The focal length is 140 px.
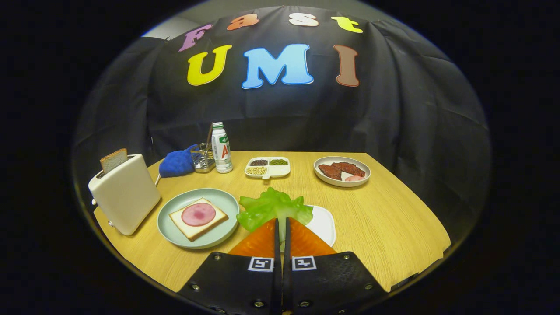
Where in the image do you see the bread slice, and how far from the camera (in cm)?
(199, 218), 25.1 cm

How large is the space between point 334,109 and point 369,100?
237 millimetres

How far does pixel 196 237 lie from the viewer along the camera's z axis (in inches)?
8.21

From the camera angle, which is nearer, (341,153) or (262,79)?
(262,79)

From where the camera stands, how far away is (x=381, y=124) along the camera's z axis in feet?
2.22

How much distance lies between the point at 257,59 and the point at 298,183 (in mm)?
755

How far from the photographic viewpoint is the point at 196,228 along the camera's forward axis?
22.4 cm

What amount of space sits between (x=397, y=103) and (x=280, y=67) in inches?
27.61

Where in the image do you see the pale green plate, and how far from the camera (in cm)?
[175, 210], 27.7 cm

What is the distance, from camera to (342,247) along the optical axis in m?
0.21

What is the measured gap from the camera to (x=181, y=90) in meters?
0.64

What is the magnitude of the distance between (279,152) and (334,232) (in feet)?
1.95

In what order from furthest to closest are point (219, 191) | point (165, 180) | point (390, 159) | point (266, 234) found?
point (390, 159) → point (165, 180) → point (219, 191) → point (266, 234)

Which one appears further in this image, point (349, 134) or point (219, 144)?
point (349, 134)

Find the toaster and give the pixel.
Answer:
(127, 192)

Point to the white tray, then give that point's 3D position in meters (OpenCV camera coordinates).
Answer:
[324,223], at (0.086, 0.146, 0.270)

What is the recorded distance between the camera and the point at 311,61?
55.3 centimetres

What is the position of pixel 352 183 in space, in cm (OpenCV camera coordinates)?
(21.0, 7.0, 40.1)

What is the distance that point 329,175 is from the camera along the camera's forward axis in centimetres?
46.9

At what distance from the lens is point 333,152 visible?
2.539 feet

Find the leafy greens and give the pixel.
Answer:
[273, 208]

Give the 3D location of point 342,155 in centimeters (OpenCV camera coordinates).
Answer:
(31.1, -4.5, 72.0)
